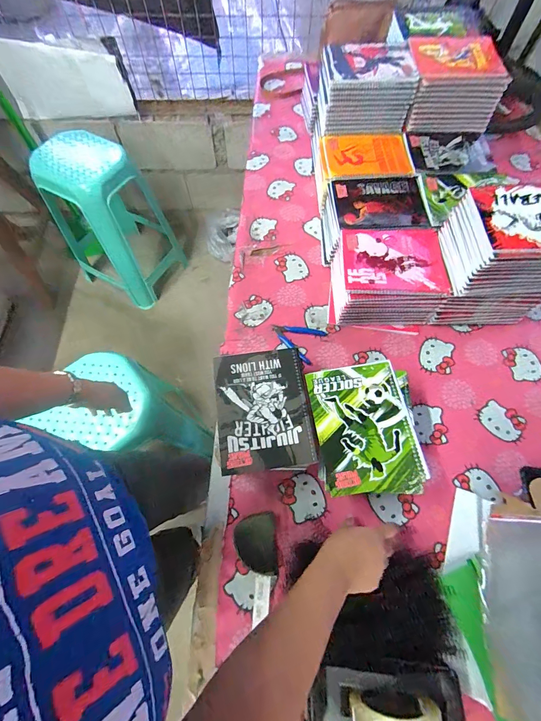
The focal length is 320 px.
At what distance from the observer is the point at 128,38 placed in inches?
44.22

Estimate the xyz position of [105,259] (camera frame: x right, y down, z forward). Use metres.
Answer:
(-0.901, -0.550, 1.758)

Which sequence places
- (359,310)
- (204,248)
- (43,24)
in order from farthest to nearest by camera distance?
(204,248) > (43,24) > (359,310)

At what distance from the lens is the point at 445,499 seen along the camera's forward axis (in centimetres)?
57.0

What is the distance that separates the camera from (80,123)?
1.29m

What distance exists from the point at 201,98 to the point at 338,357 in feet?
4.27

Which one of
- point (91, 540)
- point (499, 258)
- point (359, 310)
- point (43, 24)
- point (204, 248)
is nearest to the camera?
point (91, 540)

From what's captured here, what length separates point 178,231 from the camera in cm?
175.8

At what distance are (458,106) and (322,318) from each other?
59.6 centimetres

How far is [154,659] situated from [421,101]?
1050 mm

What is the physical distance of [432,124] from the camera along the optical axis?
789 mm

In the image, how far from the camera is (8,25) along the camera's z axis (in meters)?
1.07

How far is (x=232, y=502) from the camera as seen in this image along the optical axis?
22.50 inches

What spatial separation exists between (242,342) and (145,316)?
104.5 centimetres

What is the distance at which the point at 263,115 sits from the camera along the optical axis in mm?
1017

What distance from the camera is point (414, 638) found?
1.453ft

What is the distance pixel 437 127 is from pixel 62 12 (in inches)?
48.99

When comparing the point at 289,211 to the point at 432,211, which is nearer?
the point at 432,211

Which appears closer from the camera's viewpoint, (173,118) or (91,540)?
(91,540)

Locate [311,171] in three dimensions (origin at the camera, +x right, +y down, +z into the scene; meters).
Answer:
(0.113, -0.527, 0.901)

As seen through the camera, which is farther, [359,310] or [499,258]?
[359,310]

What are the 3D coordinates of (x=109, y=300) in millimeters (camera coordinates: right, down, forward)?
(-779, -291, 1561)

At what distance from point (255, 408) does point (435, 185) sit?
25.48 inches
